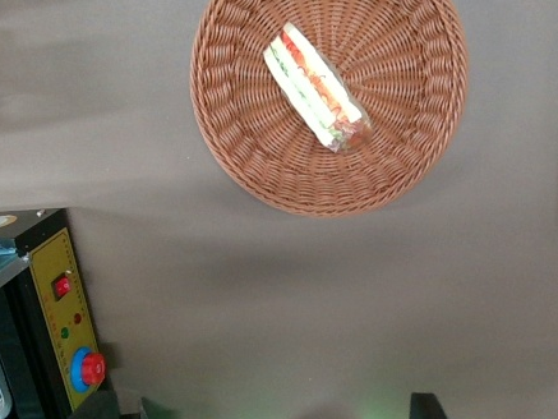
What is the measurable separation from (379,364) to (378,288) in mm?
123

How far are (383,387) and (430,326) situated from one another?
4.72 inches

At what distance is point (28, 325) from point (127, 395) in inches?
9.20

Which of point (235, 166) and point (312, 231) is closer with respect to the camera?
point (235, 166)

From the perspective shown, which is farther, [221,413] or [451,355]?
[221,413]

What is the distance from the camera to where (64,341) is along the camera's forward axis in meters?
0.621

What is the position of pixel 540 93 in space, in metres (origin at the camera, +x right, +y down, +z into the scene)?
(0.306, -0.135, 0.570)

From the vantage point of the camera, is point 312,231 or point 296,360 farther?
point 296,360

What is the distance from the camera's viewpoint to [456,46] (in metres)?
0.508

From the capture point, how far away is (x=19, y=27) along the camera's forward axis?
0.596 m

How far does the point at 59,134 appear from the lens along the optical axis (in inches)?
24.79

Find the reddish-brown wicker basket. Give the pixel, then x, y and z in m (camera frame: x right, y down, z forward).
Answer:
(250, 146), at (-0.033, -0.074, 0.596)

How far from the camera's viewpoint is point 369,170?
0.591 meters

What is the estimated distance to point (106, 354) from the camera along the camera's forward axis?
2.364ft

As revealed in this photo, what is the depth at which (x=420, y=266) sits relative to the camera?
64.5 cm

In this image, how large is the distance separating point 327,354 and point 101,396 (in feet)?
1.934

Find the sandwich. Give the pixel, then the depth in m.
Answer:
[314,88], 0.491 m

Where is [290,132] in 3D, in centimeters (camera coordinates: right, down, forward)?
(1.4, -9.1, 59.2)

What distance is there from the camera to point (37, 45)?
0.600 m
